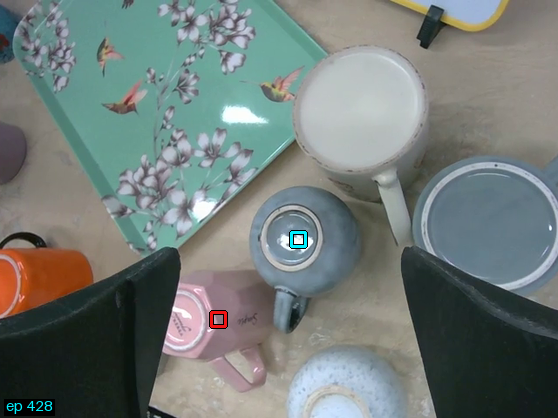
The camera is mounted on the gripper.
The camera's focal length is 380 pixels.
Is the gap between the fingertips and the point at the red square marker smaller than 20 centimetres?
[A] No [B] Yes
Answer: B
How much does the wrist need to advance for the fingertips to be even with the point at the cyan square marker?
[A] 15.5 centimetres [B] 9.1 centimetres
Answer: B
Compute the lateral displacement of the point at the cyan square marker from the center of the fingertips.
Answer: right: 0.5 centimetres
